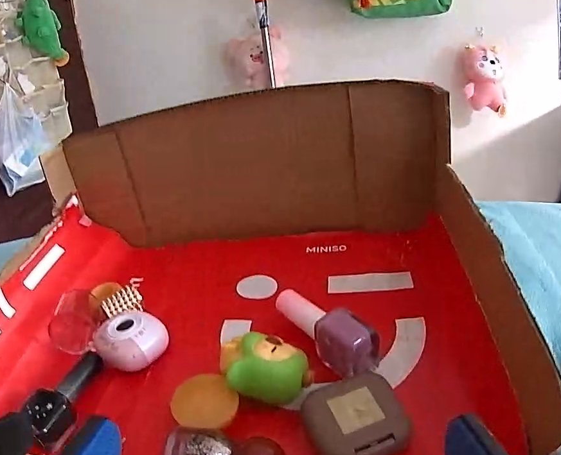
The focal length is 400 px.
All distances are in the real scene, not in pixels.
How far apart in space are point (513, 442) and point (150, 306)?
27.2 centimetres

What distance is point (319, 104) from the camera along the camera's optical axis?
1.028 feet

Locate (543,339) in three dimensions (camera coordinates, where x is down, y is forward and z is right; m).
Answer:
(0.039, 0.127, 0.105)

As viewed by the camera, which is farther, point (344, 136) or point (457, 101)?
point (457, 101)

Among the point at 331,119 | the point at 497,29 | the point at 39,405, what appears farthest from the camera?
the point at 497,29

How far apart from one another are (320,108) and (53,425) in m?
0.299

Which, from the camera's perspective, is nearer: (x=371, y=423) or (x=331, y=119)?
(x=371, y=423)

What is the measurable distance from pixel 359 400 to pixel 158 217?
278mm

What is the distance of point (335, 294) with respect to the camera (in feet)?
0.950

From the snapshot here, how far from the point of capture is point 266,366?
0.188m

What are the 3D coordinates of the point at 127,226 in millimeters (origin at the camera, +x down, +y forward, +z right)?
(-5, 391, -159)

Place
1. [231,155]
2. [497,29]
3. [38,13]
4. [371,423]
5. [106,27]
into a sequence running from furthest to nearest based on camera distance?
[106,27]
[497,29]
[38,13]
[231,155]
[371,423]

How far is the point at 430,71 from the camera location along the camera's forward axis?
122.1cm

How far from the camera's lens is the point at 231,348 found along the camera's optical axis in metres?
0.202

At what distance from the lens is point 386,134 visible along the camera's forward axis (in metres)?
0.315

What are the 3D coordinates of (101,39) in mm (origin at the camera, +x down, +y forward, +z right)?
(-748, 1271, -659)

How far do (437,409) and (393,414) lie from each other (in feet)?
0.111

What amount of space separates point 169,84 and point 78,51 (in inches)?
15.88

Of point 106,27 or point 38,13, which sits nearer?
point 38,13

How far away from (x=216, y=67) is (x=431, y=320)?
1.269 meters

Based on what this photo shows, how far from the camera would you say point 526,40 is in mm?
1103

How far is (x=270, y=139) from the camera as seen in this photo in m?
0.333

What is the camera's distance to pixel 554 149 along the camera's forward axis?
126.1 centimetres
